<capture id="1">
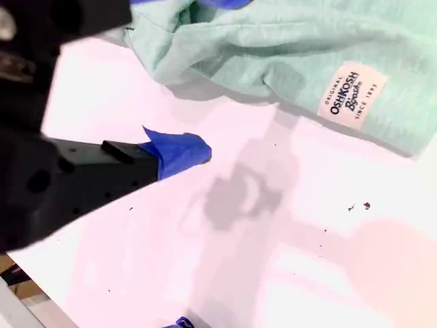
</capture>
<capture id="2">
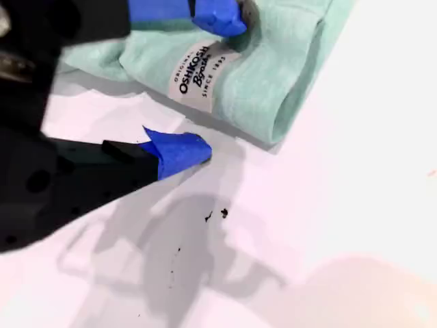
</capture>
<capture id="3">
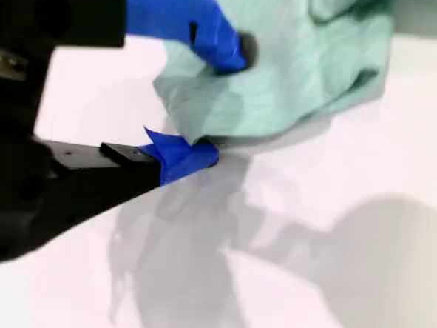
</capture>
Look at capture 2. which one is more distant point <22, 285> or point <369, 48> Point <22, 285>.
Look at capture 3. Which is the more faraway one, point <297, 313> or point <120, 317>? Point <120, 317>.
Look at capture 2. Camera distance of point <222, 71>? 10.8 centimetres.
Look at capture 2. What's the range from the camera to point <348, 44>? 11.6 centimetres.
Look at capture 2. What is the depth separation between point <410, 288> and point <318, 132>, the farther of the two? 2.7 centimetres.
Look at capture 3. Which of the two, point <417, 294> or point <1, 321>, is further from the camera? Point <1, 321>.
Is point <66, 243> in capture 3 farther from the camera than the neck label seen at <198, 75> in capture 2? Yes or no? Yes.
